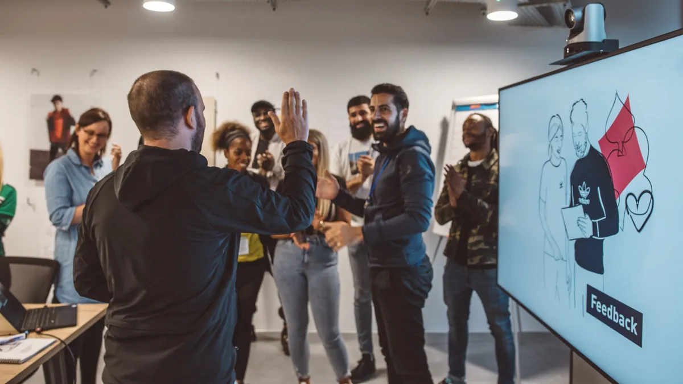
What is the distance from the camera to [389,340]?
89.8 inches

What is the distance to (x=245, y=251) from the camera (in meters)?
2.68

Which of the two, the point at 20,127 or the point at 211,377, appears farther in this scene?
the point at 20,127

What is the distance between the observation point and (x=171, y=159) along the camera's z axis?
1.22 m

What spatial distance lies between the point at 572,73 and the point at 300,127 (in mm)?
769

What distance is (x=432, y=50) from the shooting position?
4.00 meters

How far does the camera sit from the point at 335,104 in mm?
4004

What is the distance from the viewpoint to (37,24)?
12.9 ft

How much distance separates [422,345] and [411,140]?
0.95m

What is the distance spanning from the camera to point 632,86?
41.7 inches

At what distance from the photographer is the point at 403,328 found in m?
2.23

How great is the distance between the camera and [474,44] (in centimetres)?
401

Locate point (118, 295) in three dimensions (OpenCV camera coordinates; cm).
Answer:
(-60, 28, 131)

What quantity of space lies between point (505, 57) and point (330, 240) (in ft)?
8.59

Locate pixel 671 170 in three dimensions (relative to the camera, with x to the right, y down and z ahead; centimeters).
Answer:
(62, -4, 92)

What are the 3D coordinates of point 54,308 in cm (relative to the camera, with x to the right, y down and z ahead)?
(-122, 50, 207)

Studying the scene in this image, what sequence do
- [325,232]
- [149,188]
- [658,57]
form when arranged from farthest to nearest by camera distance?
1. [325,232]
2. [149,188]
3. [658,57]

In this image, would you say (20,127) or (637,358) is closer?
(637,358)

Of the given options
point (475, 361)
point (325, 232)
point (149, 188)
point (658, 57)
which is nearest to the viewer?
point (658, 57)

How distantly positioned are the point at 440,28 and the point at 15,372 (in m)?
3.63

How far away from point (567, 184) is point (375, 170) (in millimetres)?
1224

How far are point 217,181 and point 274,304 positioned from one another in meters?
2.99

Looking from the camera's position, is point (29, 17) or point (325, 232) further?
point (29, 17)
